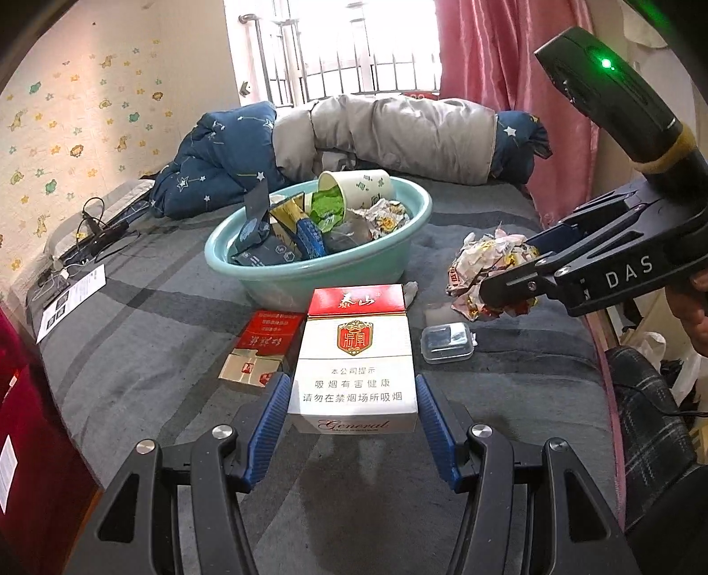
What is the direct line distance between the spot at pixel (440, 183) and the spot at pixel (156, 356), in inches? 25.0in
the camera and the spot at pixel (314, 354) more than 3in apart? Yep
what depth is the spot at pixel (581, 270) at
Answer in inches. 3.9in
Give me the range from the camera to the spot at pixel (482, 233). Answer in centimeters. 37.8cm
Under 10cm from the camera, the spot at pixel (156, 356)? Nope
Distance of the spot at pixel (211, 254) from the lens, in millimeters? 252mm
